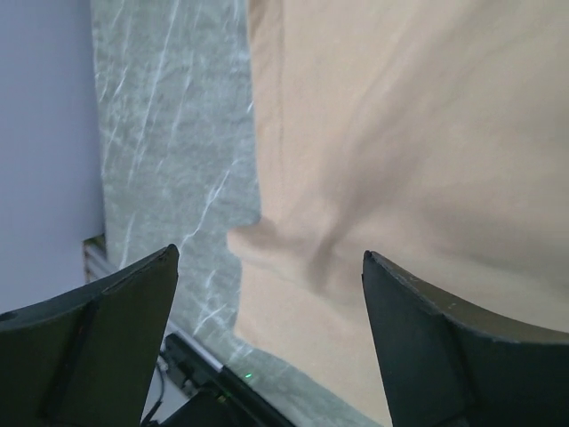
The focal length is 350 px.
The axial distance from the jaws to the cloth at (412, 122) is 7.0 centimetres.
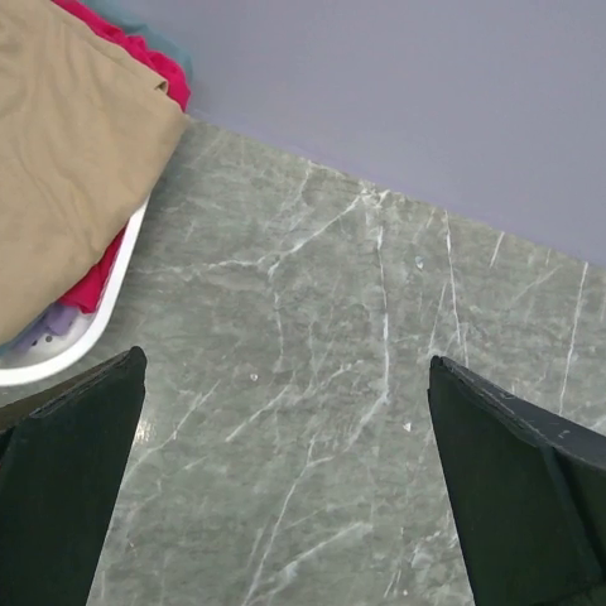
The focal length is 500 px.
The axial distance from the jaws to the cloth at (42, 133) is 26.1 centimetres.
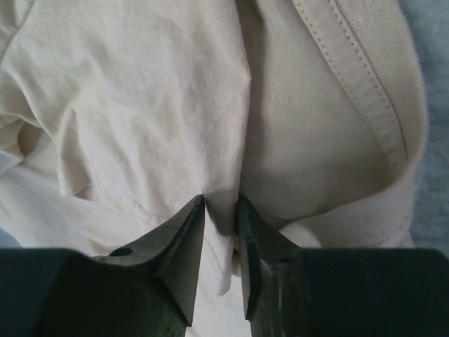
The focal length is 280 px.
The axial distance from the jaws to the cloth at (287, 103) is 1.4 centimetres.
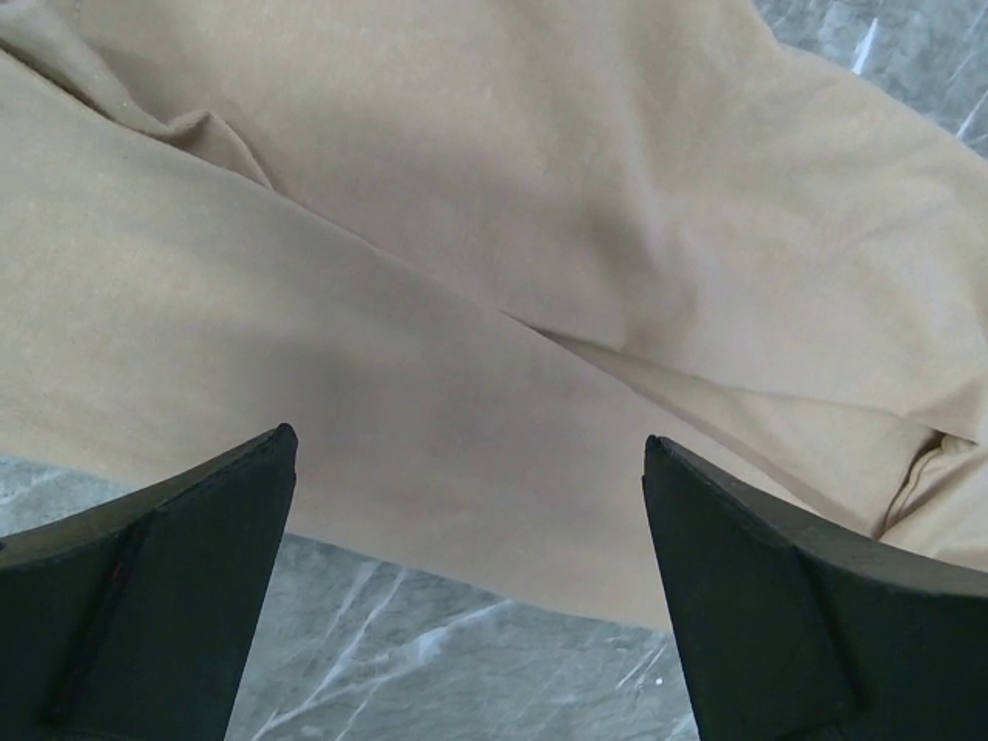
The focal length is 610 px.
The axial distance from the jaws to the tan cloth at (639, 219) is 9.3 centimetres.
